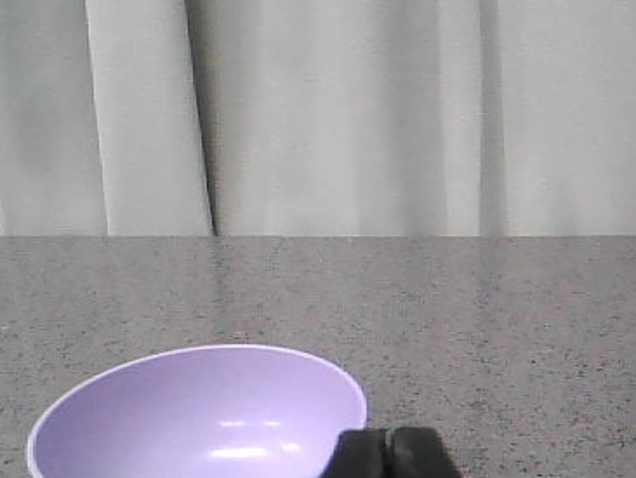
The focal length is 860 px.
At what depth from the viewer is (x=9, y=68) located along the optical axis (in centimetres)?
74.4

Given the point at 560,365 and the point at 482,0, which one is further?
the point at 482,0

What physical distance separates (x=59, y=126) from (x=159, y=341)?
28.5 centimetres

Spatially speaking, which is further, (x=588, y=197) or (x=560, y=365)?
(x=588, y=197)

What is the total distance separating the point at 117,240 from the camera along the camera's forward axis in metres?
0.76

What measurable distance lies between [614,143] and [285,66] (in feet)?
0.92

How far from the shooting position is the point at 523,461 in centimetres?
40.5

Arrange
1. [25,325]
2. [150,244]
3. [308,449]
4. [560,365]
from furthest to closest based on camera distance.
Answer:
[150,244] > [25,325] > [560,365] > [308,449]

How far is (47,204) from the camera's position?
78.4 centimetres

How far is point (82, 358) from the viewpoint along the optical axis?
545mm

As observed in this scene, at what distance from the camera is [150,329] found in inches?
22.79

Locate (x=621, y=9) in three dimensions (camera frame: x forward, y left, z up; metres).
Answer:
(0.667, -0.236, 0.179)

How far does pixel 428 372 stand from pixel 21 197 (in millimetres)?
445

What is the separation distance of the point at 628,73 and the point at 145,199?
418mm

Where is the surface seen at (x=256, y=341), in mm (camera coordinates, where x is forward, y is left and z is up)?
(551, 39, -66)

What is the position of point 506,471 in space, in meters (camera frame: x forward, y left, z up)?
(0.398, -0.089, -0.110)

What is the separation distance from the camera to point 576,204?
72.7cm

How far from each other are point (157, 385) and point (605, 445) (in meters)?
0.22

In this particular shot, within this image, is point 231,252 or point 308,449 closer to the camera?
point 308,449

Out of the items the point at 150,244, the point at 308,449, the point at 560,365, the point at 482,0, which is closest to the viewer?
the point at 308,449

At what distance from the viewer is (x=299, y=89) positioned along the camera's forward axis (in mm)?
735

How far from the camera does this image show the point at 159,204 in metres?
0.76

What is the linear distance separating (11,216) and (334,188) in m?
0.29
